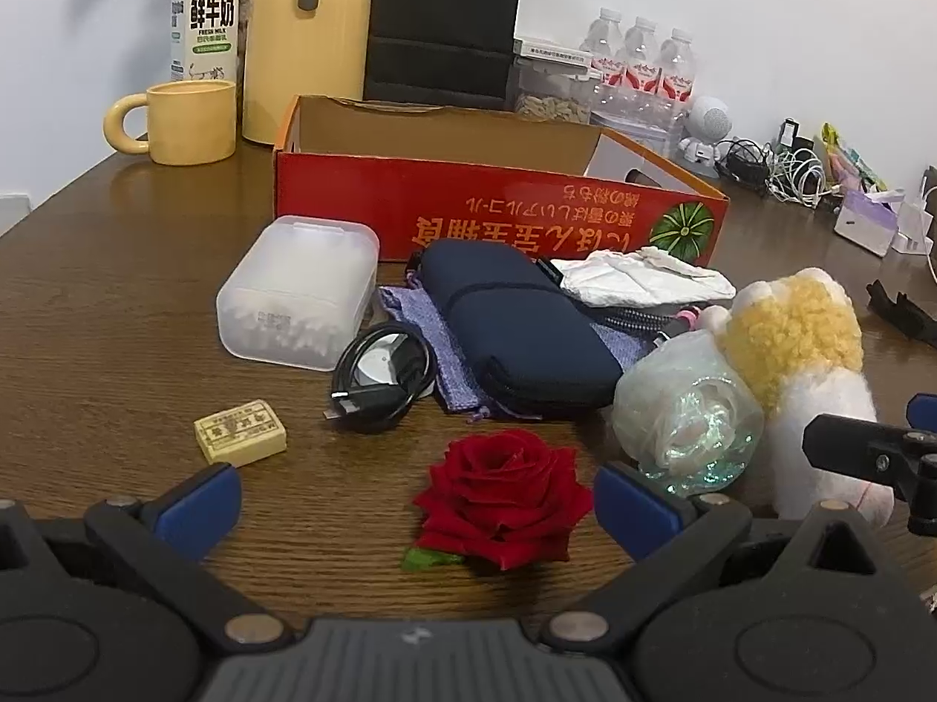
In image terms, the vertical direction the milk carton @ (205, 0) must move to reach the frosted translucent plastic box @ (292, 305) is down.
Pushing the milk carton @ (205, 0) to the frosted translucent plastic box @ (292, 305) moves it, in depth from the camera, closer
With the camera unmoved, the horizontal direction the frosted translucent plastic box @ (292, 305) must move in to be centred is right.
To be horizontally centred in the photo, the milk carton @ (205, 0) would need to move right.
